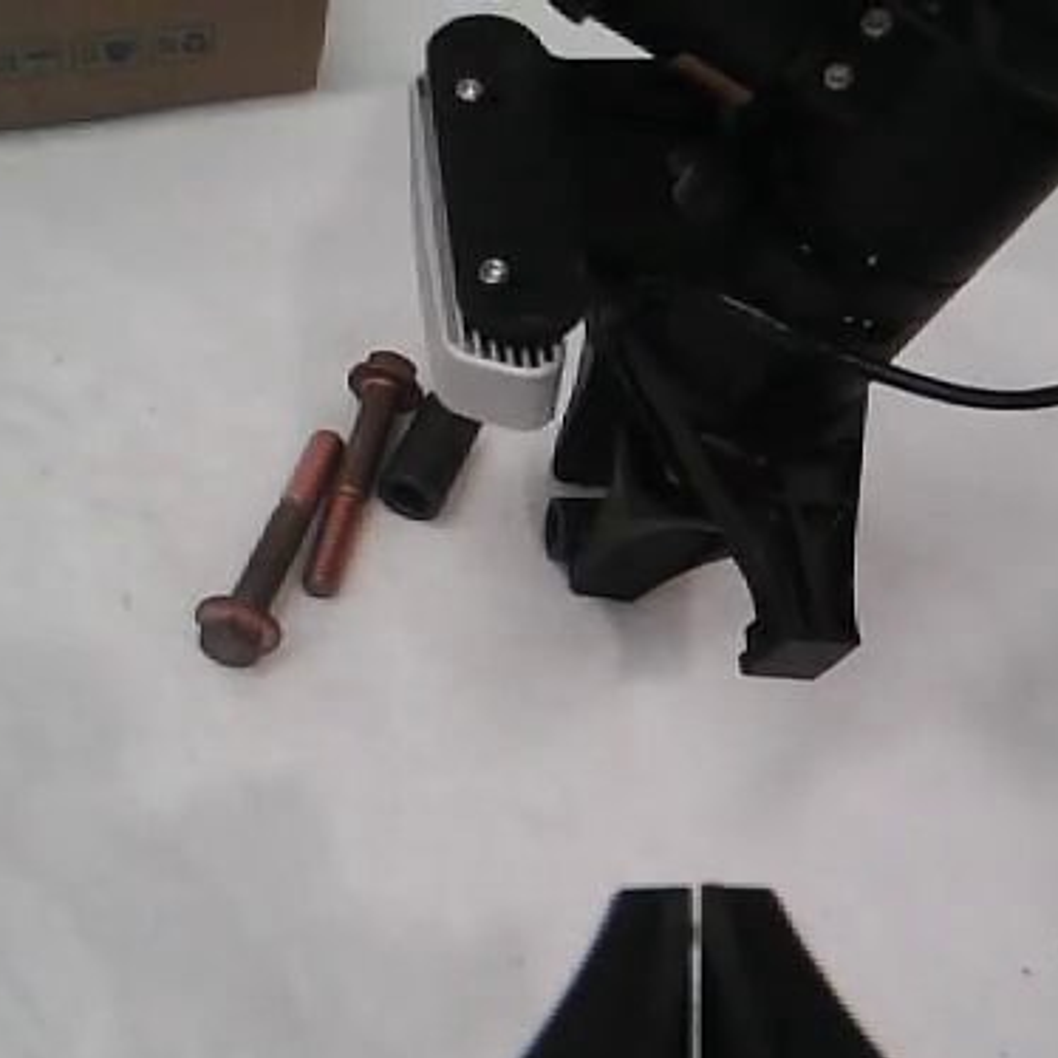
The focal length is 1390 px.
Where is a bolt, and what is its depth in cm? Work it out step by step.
Position in the image: (386, 388)
Endpoints: (339, 591), (392, 354)
Apparent size = sqrt((392 - 339)^2 + (591 - 354)^2) = 243 px
Physical size: about 6.8 cm
Depth = focal length * physical size / apparent size = 1390 * 6.8 / 243 = 38.9 cm
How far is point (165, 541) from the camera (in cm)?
35.0
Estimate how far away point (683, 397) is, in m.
0.273
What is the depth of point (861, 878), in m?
0.366
